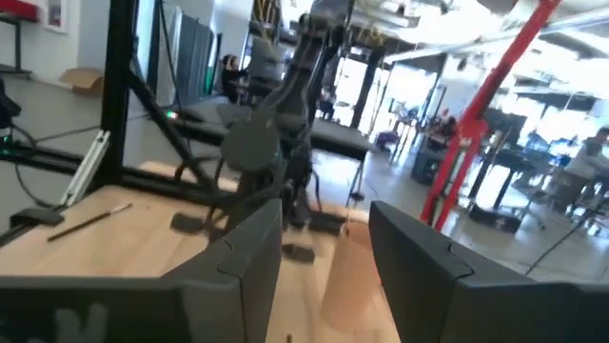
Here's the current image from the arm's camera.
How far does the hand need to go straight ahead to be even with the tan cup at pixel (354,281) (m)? 0.219
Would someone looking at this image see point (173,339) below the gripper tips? yes
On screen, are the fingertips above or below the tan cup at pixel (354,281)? above
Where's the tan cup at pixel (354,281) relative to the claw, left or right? right
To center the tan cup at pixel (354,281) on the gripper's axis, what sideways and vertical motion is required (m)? right by 0.055; down by 0.208
